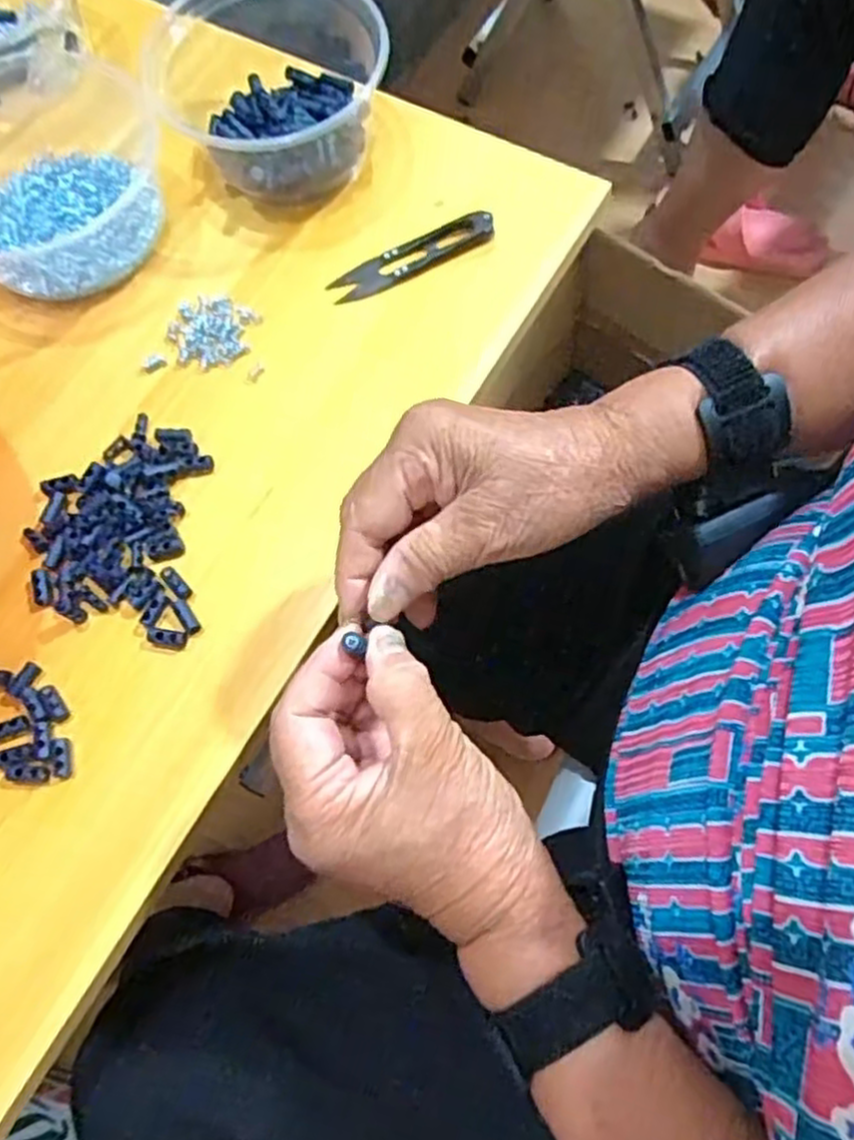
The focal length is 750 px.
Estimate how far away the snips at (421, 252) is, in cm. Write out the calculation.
Edge pixels: (329, 291), (491, 215)
Actual span ~ 10.5 cm
Span in the image = sqrt((491 - 329)**2 + (291 - 215)**2) = 179 px
Depth = focal length * actual span / span in the image = 750 * 10.5 / 179 = 44.0 cm
